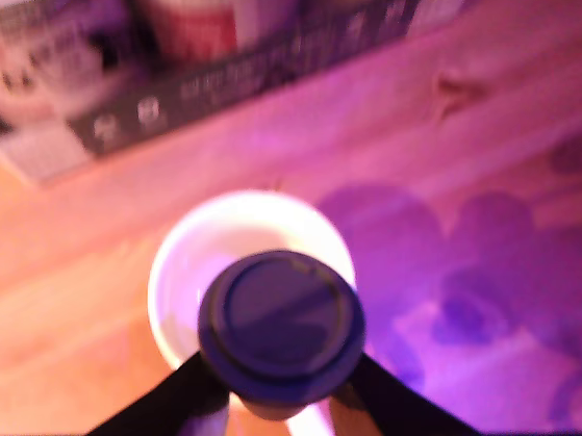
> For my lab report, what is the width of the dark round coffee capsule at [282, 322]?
0.031 m, roughly.
